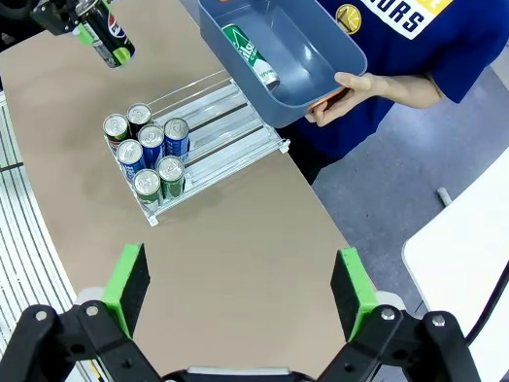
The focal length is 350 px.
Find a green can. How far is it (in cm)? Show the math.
Position in the image: (171, 168)
Opposite edges: (160, 179), (184, 174)
Span in the image = sqrt((184 - 160)**2 + (179 - 174)**2) = 25 px
Real span ~ 4.6 cm
Distance from the camera = focal length * real span / span in the image = 350 * 4.6 / 25 = 64.4 cm
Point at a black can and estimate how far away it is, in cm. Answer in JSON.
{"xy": [113, 46], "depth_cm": 48.6}
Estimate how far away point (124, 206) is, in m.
0.756
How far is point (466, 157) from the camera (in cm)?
202.6
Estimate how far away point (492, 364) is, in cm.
69.9
